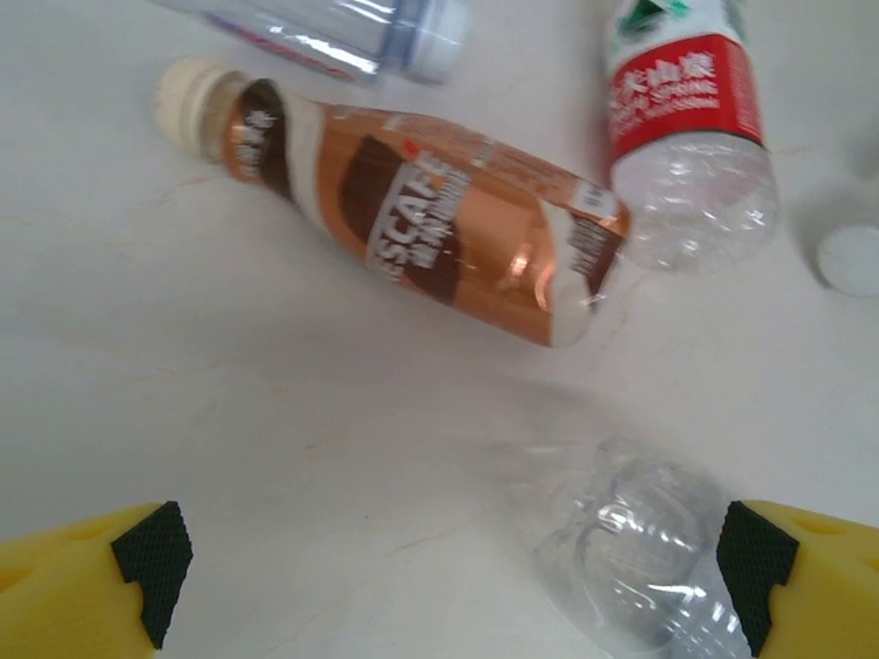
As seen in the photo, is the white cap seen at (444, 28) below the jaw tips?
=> No
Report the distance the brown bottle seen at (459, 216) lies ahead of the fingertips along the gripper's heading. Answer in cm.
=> 9.4 cm
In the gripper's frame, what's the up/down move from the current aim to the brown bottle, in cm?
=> 3.1 cm up
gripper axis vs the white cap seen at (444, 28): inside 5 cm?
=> No
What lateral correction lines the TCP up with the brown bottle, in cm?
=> 0.4 cm right
